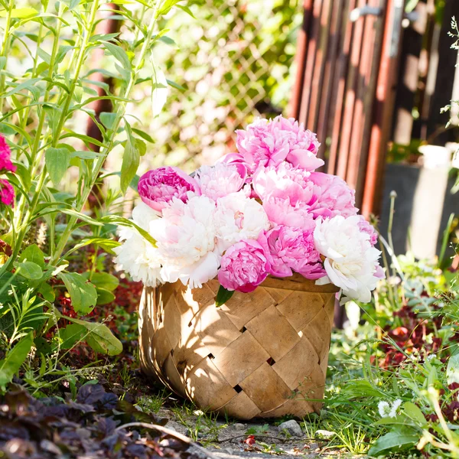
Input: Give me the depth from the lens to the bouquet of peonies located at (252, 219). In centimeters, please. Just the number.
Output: 140
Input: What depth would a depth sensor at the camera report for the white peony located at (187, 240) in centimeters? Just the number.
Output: 138
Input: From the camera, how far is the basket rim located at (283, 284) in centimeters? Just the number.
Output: 144
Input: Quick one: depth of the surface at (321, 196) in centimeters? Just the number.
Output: 149
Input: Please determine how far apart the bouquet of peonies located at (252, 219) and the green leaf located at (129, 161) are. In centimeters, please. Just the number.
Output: 20
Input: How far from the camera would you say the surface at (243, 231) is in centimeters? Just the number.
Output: 140
